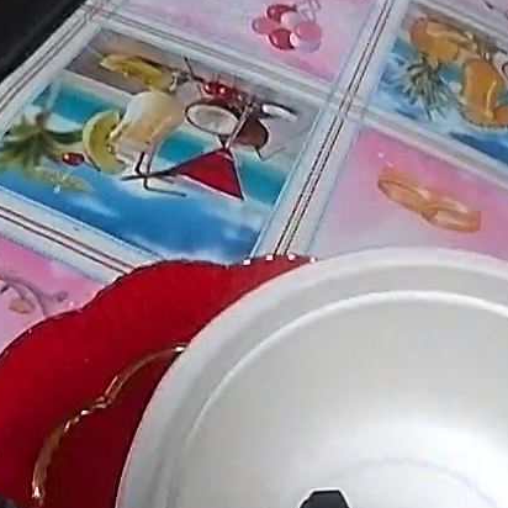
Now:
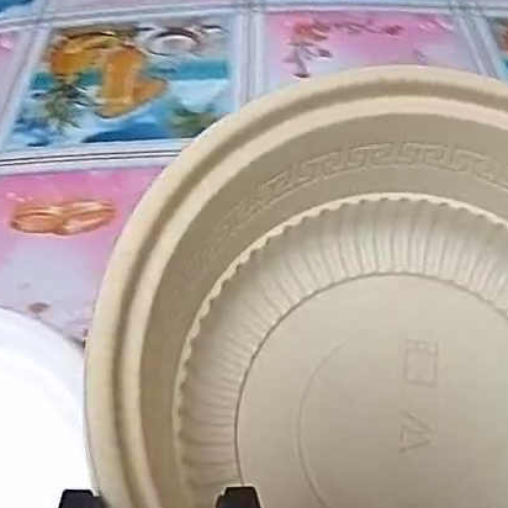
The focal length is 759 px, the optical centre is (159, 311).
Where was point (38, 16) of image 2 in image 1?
out of view
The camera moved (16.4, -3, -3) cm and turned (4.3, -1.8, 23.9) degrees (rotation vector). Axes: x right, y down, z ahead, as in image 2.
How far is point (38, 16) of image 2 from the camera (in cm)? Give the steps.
In image 1: out of view, so can't triangulate
Estimated depth ~ 51.0 cm
